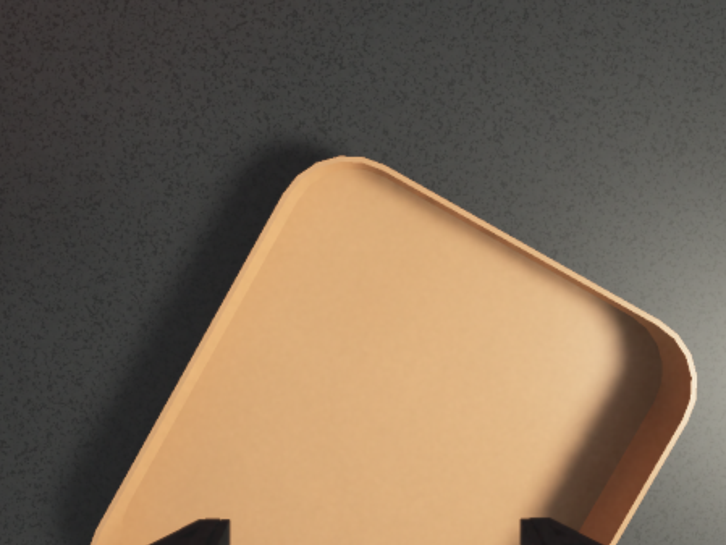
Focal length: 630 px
- the tray at pixel (400, 421) depth from viewpoint (centimeters): 34.8
- distance camera to the point at (547, 372) (centimeters): 34.3
- sensor-to-point at (372, 269) distance (centimeters): 34.4
